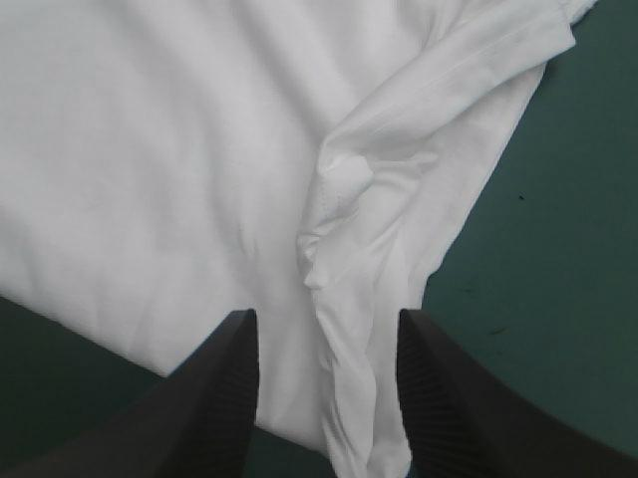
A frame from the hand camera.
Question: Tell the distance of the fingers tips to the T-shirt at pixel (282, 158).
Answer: 16.7 cm.

